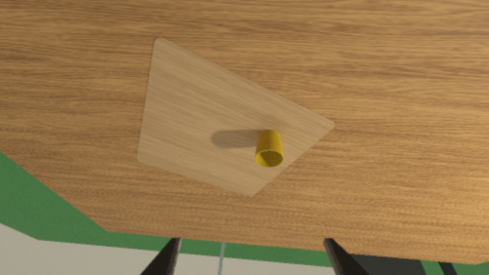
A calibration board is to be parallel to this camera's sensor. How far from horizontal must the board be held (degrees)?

46 degrees

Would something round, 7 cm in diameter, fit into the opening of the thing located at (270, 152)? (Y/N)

N

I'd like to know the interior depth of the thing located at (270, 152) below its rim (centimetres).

5 cm

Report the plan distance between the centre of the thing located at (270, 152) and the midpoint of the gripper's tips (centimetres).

16 cm

